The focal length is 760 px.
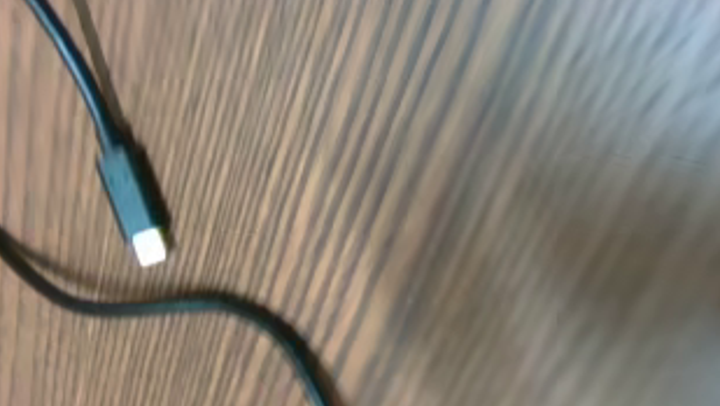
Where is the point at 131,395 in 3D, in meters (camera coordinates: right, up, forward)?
(-0.067, -0.057, 0.221)

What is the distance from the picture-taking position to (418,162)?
155mm

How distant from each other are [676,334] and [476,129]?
0.053m

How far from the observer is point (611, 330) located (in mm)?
139

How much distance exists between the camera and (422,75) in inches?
5.93

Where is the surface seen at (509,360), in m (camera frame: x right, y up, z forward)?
(0.031, -0.032, 0.152)

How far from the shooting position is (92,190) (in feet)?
0.692

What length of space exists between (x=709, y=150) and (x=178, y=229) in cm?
12.8

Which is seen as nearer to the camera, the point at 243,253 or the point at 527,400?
the point at 527,400

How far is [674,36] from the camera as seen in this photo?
125 millimetres

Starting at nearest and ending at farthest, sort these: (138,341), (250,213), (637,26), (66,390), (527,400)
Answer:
(637,26) < (527,400) < (250,213) < (138,341) < (66,390)

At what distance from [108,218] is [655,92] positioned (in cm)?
14.6

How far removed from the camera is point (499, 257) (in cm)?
14.9

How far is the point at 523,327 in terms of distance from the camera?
0.489 feet

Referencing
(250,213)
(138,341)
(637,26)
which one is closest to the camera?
(637,26)

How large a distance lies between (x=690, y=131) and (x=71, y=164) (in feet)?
0.528

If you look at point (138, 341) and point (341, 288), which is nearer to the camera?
point (341, 288)

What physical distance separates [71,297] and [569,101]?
159 mm

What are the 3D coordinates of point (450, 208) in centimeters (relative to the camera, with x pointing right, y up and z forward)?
(1.9, -0.1, 15.3)

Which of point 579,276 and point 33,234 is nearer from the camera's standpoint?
point 579,276

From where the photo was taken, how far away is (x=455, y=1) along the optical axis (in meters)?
0.144

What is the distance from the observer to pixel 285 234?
178 millimetres

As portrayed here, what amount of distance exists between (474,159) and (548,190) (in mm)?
16
